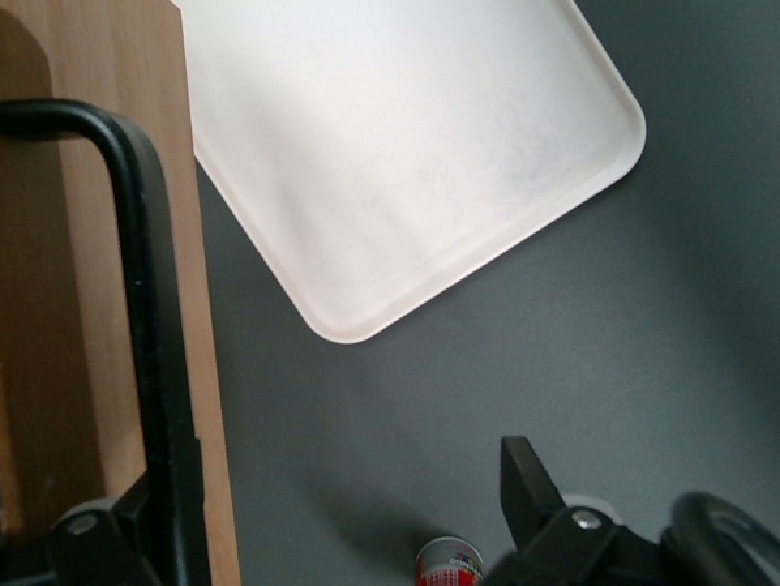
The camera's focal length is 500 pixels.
Give the pixel coordinates of a black bar handle. Return JSON.
=> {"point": [151, 299]}
in gripper frame, up/down to the cream tray at (399, 131)? In mm, please. Return JSON. Positive means down.
=> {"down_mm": -127}
